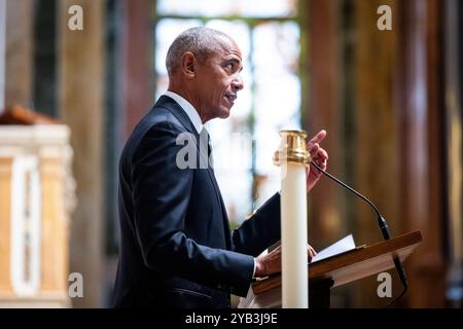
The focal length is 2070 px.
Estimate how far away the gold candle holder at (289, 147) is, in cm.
549.6
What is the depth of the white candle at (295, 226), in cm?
540.6
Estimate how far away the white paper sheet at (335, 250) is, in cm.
614.8
